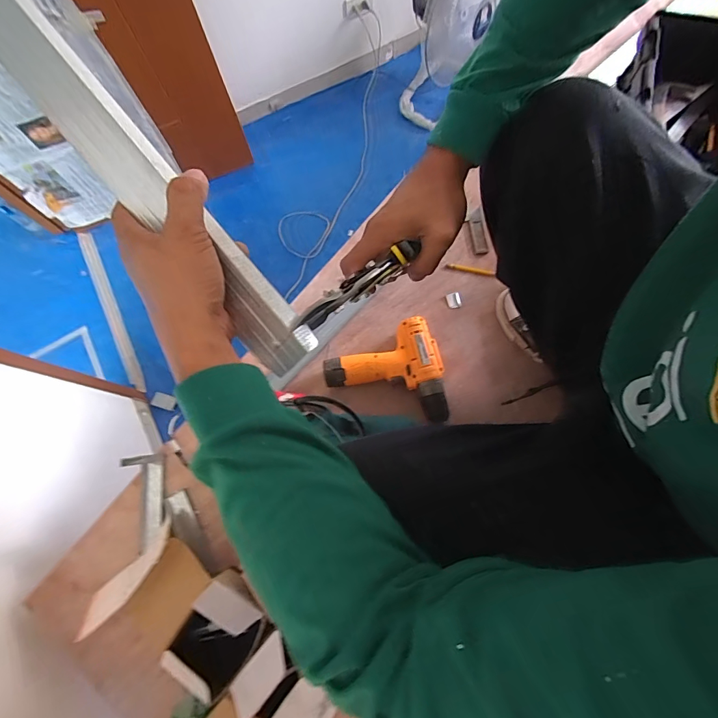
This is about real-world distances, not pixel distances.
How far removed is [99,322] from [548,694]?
68.46 inches

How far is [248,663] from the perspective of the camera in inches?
19.37

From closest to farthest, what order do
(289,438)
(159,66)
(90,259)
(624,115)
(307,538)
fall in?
(307,538), (289,438), (624,115), (159,66), (90,259)

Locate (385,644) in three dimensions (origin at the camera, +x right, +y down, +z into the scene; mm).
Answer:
(13, 143, 192)

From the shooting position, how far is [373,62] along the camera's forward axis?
66.03 inches

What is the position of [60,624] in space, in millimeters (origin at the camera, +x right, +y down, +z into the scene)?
(-469, 417, 601)

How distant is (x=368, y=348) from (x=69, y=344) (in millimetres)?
1315

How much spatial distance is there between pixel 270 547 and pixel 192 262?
0.668 feet

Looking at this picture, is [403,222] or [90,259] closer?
[403,222]

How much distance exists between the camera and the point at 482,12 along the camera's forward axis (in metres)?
1.324

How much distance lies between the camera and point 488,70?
0.331 m

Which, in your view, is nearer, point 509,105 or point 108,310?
point 509,105

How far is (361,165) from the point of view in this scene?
162.3 centimetres

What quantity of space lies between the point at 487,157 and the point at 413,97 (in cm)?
154.8

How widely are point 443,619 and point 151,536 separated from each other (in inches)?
23.52

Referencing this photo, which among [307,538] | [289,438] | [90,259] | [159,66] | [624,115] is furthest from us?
[90,259]

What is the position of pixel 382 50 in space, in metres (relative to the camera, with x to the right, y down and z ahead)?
(0.102, -1.330, 1.648)

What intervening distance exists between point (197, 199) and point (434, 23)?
145.8 cm

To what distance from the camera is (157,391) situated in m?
1.397

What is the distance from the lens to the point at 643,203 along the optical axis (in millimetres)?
349

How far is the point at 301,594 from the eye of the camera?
20.5 cm

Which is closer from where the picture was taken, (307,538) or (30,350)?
(307,538)

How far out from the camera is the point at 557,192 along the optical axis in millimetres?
372
